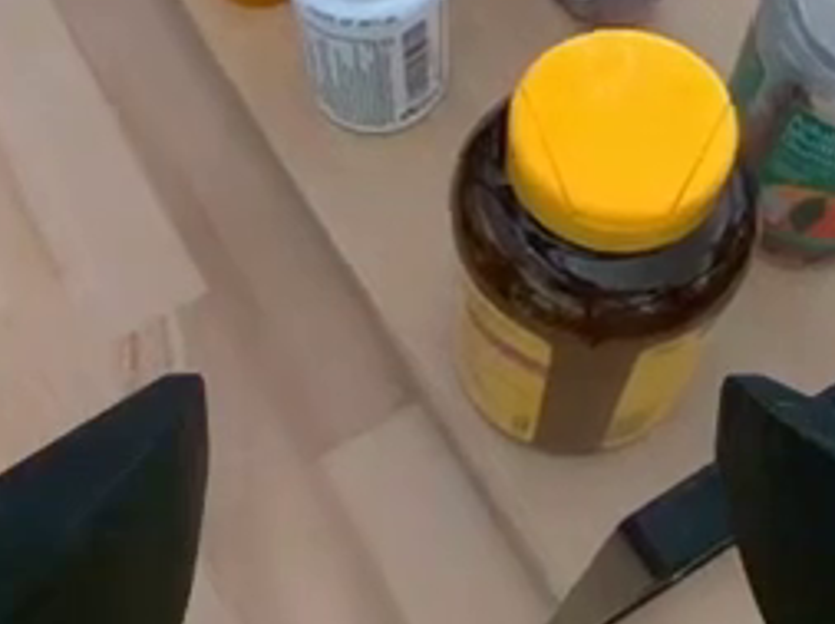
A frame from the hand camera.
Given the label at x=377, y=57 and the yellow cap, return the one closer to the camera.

yellow cap

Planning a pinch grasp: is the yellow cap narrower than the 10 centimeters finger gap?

yes

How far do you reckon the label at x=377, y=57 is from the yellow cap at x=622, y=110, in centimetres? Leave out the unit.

13.5

